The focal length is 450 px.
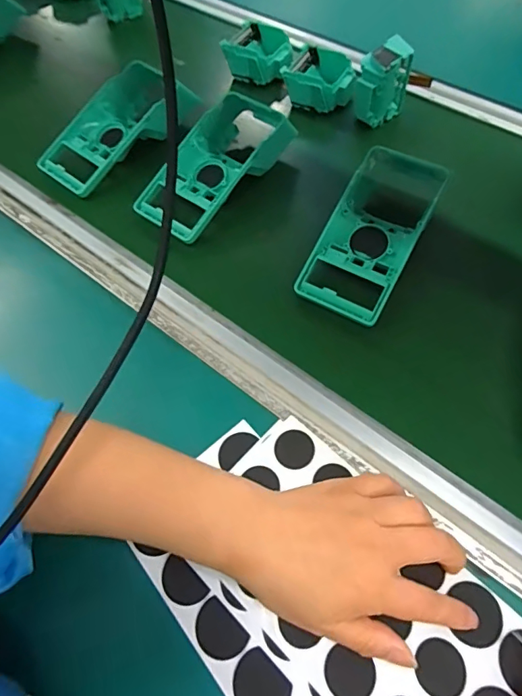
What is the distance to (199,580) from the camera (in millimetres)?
304

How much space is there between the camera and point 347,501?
0.940ft

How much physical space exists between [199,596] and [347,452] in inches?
5.50

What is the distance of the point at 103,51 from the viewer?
657 mm

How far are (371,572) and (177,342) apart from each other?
9.12 inches

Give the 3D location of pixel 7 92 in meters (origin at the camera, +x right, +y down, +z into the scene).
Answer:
(-0.371, -0.377, 0.653)

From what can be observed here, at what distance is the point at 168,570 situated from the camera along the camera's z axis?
12.03 inches

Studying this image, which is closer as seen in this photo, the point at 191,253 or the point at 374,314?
the point at 374,314

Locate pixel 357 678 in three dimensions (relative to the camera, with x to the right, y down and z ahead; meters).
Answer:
(0.057, 0.192, 0.272)

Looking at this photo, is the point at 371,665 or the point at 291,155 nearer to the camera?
the point at 371,665

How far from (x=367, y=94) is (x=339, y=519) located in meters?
0.451

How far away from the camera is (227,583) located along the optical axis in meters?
0.302

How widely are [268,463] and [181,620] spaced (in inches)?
4.40

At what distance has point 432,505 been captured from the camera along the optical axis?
323 millimetres

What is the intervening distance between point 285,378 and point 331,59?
44.3 cm

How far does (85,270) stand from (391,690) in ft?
1.329

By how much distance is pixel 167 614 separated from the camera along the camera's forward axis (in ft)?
0.969

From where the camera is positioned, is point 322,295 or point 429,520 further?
point 322,295

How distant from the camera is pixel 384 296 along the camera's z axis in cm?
39.4

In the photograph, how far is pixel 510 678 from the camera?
27.2 centimetres

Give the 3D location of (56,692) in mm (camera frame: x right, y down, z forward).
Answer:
(-117, 197, 272)

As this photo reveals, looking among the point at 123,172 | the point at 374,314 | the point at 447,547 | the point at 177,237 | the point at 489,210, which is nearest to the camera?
the point at 447,547

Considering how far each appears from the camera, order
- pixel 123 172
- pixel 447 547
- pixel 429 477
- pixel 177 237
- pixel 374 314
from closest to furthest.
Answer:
pixel 447 547
pixel 429 477
pixel 374 314
pixel 177 237
pixel 123 172
